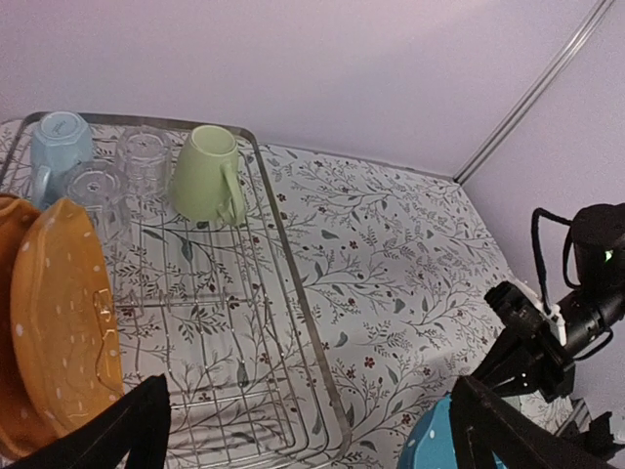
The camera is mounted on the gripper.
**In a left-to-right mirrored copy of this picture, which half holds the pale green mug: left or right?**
right

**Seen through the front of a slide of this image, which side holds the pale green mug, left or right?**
left

